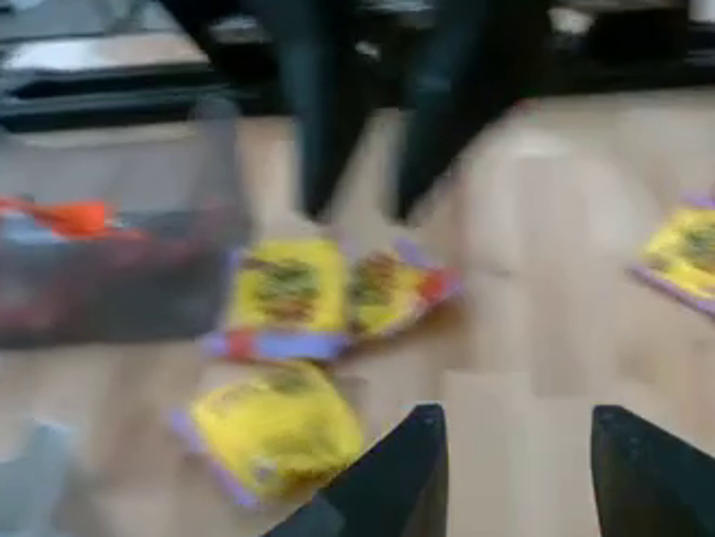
* **remaining end effector advance to the yellow packet near (269, 425):** 198 mm.
* **the yellow packet near (269, 425) left-right offset relative to the gripper:** Left 100 mm.
